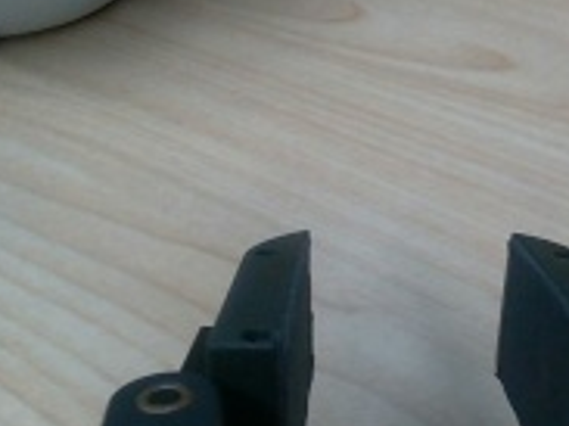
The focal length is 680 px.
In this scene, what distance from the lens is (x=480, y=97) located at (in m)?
0.191

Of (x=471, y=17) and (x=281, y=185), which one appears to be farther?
(x=471, y=17)

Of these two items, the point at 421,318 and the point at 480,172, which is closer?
the point at 421,318

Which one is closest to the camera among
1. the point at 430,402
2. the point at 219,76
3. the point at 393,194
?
the point at 430,402

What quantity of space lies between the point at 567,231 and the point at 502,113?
0.042 meters

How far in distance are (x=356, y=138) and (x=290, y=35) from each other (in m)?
0.047

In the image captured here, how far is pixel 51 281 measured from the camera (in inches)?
6.55

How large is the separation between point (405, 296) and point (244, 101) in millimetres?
77

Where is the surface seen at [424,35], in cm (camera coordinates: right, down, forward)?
(4.3, -5.4, 20.8)

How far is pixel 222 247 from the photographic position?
0.168m

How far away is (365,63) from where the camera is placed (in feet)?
0.665

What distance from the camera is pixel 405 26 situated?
211 mm

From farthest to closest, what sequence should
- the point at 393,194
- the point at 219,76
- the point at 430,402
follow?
1. the point at 219,76
2. the point at 393,194
3. the point at 430,402

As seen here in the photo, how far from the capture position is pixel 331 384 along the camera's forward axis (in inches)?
5.69

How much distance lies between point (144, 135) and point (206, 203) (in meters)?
0.031

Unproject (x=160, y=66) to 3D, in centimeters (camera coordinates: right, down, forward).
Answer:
(-3.6, -4.3, 20.8)

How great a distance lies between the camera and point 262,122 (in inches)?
7.54

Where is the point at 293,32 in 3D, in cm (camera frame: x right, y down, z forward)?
(0.4, -5.5, 21.3)

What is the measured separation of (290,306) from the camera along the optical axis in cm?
8.2

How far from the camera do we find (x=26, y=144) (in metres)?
0.194

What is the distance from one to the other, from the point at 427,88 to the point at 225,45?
63 mm

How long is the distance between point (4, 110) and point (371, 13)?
0.113 metres

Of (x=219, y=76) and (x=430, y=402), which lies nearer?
(x=430, y=402)
